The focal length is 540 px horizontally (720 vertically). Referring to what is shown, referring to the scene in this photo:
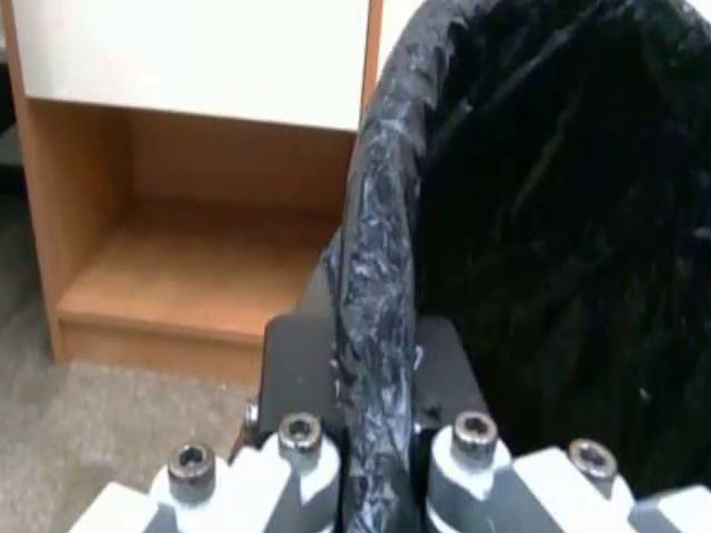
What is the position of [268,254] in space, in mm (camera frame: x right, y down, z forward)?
(-134, -14, 822)

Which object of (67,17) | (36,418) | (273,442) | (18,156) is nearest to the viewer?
(273,442)

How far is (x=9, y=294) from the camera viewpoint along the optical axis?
2.548 feet

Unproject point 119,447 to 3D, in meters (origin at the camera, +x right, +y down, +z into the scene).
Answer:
(-0.280, 0.160, 0.610)

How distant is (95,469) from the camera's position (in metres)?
0.58

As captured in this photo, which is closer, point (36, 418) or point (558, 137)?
point (558, 137)

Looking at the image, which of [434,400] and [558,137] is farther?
[558,137]

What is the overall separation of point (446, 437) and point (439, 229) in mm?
102

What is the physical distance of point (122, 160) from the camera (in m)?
0.84

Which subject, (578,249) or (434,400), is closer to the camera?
(434,400)

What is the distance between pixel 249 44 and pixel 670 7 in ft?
1.44

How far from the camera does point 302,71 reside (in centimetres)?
56.3

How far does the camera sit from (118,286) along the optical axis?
71.3 centimetres

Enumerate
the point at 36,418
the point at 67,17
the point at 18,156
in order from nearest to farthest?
the point at 67,17, the point at 36,418, the point at 18,156

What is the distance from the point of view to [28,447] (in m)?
0.59

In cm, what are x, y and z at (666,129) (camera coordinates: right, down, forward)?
(10.6, -3.5, 20.0)

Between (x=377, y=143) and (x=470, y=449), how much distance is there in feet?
0.17

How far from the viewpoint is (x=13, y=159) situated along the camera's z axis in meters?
0.97

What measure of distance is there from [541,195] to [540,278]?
1.06 inches

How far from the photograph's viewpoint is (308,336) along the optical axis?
0.12m

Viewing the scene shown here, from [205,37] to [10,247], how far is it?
55.8 centimetres

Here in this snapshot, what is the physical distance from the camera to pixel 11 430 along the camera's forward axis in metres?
0.60

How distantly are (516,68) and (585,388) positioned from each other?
109 millimetres
